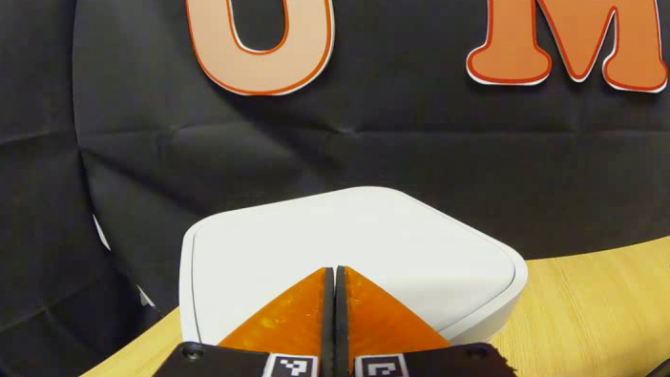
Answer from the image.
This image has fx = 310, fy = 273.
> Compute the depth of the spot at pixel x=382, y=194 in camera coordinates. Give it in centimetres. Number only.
31.0
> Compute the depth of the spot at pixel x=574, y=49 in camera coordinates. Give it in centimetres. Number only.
26.6
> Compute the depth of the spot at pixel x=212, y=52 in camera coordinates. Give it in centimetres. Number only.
43.1
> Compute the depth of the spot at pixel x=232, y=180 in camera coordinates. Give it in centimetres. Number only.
54.2
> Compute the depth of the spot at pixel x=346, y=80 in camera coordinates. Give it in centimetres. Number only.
39.4
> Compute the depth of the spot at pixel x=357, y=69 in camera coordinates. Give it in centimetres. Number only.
38.0
